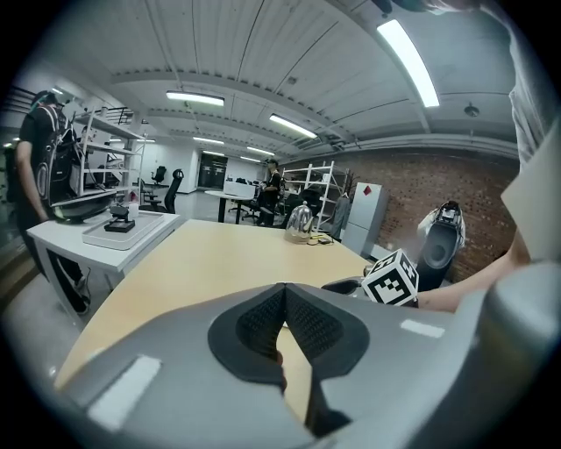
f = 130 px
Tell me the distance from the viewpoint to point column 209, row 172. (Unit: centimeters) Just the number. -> 464.7
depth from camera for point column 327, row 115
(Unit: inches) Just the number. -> 92.6
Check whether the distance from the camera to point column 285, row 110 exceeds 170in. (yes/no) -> No
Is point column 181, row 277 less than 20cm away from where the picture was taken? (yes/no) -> No
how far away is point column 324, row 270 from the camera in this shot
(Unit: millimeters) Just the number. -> 505
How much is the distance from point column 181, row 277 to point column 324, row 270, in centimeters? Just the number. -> 49.9
